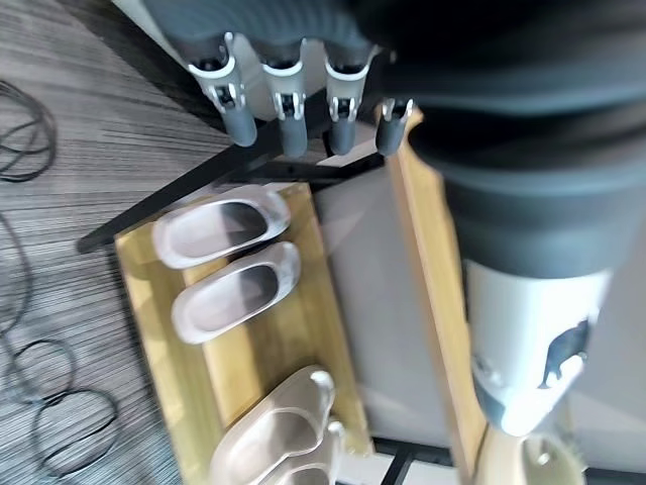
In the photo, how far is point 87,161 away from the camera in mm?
609

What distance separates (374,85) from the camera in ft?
0.741

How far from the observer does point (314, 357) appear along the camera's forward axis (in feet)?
2.136

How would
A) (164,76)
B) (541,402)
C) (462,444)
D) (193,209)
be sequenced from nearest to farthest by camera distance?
1. (541,402)
2. (462,444)
3. (193,209)
4. (164,76)

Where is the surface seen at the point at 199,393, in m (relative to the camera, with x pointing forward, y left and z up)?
(0.612, 0.253, -0.259)

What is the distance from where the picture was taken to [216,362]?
476mm

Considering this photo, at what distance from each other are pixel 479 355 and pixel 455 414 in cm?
20.7

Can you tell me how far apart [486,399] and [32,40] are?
87.5 centimetres

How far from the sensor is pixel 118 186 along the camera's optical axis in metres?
0.646

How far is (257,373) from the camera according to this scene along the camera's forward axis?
532 millimetres

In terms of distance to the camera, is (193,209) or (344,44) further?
(193,209)

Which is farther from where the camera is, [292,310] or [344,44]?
[292,310]

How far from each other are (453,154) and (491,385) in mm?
81

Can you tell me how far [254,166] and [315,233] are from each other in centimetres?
29.1

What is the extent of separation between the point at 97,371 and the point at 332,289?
0.452 metres

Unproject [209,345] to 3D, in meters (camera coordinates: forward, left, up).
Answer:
(0.470, 0.180, -0.127)

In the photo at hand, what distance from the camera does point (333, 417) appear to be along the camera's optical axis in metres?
0.664

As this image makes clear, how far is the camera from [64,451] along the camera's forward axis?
1.694 ft

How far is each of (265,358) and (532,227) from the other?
539mm

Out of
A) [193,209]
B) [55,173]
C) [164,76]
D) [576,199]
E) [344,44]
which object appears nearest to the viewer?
[576,199]

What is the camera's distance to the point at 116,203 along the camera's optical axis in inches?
25.12

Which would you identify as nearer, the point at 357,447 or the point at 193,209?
the point at 193,209

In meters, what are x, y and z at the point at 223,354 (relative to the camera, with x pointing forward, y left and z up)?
(0.486, 0.164, -0.145)
